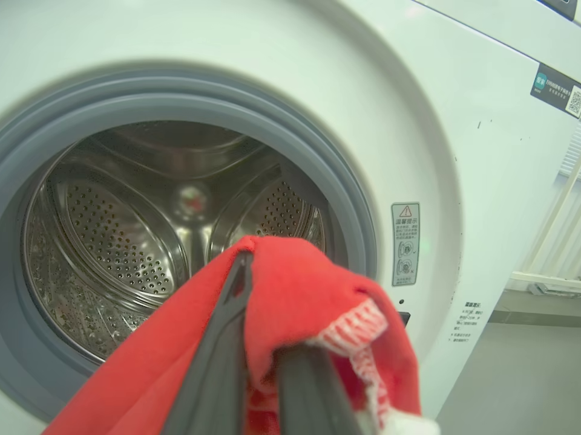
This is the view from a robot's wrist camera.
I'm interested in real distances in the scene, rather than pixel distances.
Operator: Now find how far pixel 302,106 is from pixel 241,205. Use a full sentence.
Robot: The direct distance between pixel 241,205 and pixel 302,106 works out to 15.0 inches.
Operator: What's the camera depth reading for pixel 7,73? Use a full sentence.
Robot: Pixel 7,73 appears at a camera distance of 5.9 inches.
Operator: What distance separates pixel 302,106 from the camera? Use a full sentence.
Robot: The distance between the lens and pixel 302,106 is 7.8 inches.
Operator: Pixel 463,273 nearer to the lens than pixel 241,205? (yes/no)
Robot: Yes
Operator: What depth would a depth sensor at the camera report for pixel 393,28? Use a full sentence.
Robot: The distance from the camera to pixel 393,28 comes out to 7.6 inches.
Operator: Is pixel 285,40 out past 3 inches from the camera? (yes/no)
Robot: Yes
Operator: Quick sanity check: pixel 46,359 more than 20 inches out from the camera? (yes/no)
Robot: No
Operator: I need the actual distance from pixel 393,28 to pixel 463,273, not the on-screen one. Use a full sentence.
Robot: The distance from pixel 393,28 to pixel 463,273 is 8.1 inches.
